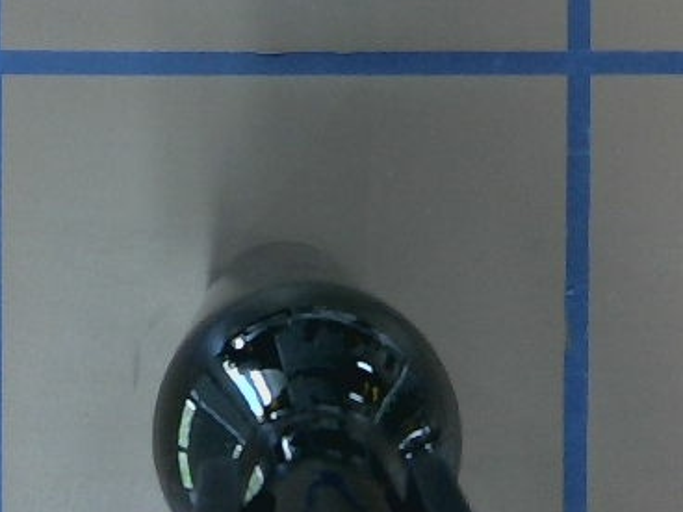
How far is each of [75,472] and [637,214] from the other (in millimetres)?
255

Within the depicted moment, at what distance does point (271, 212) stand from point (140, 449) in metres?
0.11

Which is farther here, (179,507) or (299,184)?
(299,184)

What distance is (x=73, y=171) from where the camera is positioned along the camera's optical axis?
33.7 cm

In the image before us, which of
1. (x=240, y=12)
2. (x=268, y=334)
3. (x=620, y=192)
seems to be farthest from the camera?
(x=620, y=192)

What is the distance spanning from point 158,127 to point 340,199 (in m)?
0.08

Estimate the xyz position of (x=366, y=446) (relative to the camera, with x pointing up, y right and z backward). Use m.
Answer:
(-0.036, 0.005, -0.167)

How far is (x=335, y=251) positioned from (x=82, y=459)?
134 millimetres

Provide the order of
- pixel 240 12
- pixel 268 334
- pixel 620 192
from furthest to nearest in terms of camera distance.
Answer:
pixel 620 192 > pixel 240 12 > pixel 268 334

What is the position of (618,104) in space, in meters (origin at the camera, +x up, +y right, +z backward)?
(0.063, 0.114, -0.363)

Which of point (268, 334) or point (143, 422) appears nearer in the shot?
point (268, 334)

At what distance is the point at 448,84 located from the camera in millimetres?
353

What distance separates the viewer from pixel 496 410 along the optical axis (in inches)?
14.52

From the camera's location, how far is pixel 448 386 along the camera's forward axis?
212mm

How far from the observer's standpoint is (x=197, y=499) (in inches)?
5.67

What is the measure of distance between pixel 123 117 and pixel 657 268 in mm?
229

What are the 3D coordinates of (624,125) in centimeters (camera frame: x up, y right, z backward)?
(5.4, 11.6, -36.4)

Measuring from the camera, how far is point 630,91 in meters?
0.36

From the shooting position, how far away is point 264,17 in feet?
1.12

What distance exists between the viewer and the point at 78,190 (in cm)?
33.8

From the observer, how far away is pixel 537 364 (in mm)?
369

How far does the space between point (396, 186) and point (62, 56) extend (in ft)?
0.48

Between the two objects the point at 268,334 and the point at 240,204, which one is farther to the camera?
the point at 240,204
